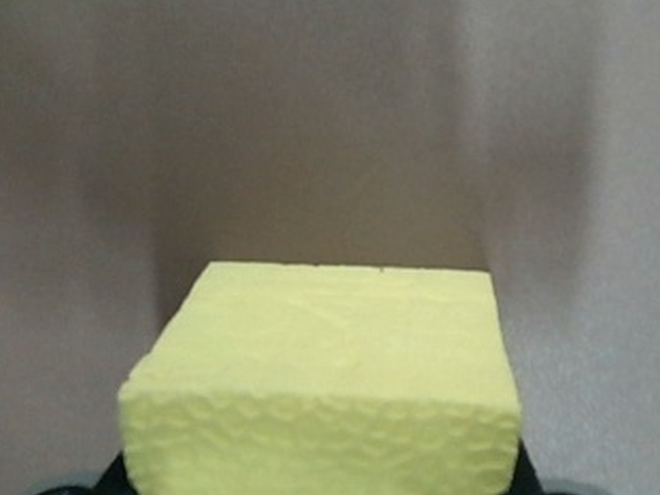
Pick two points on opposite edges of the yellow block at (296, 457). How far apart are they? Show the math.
True span ≈ 5.6 cm
Opposite edges: (126, 457), (514, 457)
Span in the image = 514 − 126 = 388 px
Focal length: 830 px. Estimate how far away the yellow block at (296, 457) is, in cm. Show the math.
Distance from the camera = focal length × true span / span in the image = 830 × 5.6 / 388 = 12.0 cm
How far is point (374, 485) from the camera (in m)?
0.119
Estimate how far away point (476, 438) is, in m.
0.117
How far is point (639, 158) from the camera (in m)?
0.173
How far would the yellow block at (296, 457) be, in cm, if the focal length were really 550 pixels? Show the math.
Distance from the camera = focal length × true span / span in the image = 550 × 5.6 / 388 = 7.9 cm
